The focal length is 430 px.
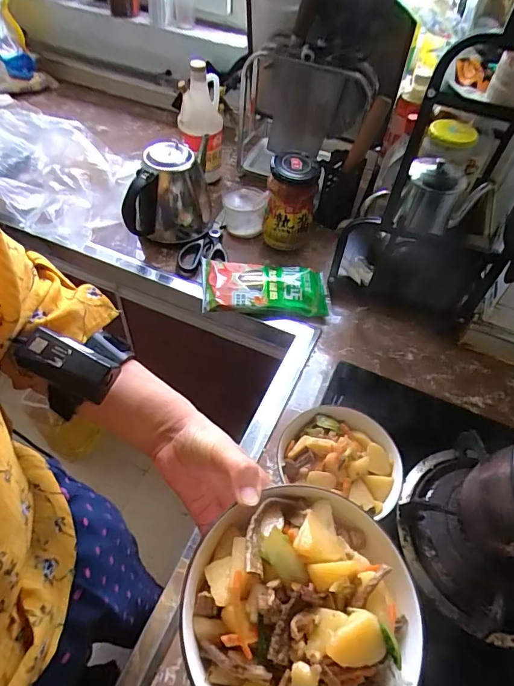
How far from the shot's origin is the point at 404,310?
2.341 feet

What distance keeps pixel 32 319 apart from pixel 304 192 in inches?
20.85

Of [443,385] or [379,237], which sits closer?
[443,385]

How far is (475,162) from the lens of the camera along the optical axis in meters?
0.81

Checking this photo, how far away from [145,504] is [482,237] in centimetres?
112.0

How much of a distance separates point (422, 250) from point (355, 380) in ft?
0.70

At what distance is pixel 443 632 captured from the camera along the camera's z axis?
558 millimetres

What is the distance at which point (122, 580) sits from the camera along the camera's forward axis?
0.50 meters

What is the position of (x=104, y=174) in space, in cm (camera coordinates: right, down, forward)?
(-26.9, -29.7, 76.5)

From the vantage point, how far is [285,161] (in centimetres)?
70.0

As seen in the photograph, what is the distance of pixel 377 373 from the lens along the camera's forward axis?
25.73 inches

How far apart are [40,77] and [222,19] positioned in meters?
0.49

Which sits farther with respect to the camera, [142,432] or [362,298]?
[362,298]

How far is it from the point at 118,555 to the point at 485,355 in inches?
23.68

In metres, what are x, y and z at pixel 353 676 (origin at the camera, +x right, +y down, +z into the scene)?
(0.054, 0.187, 0.243)

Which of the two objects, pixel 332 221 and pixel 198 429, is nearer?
pixel 198 429

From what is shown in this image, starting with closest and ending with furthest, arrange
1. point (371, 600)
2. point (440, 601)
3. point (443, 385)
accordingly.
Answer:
point (371, 600) < point (440, 601) < point (443, 385)

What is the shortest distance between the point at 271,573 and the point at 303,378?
385 mm

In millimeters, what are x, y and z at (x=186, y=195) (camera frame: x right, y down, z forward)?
(-128, -264, 780)

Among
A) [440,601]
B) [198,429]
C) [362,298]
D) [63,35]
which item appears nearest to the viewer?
[198,429]

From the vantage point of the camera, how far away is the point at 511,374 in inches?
26.59

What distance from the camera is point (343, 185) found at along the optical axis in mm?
791

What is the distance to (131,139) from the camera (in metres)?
1.06
